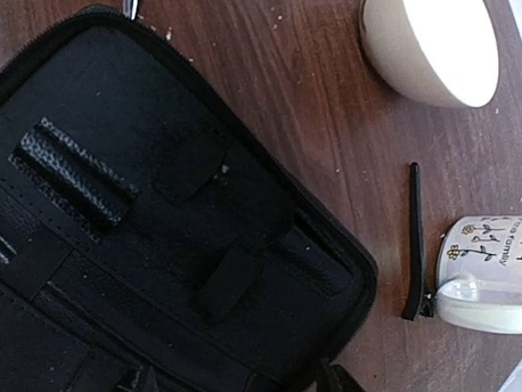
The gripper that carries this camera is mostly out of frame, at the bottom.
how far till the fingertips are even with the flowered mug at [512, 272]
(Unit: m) 0.102 meters.
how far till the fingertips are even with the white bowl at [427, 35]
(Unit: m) 0.138 meters.
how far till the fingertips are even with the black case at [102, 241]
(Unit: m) 0.071 meters.
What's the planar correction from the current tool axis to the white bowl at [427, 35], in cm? Right by 10.7 centimeters / up by 8.5 centimeters.
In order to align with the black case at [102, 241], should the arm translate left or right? Left.
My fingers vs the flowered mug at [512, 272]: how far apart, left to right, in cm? Right by 18.7 centimeters.
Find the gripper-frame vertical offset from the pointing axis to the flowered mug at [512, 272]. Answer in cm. Down by 5.4 centimeters.
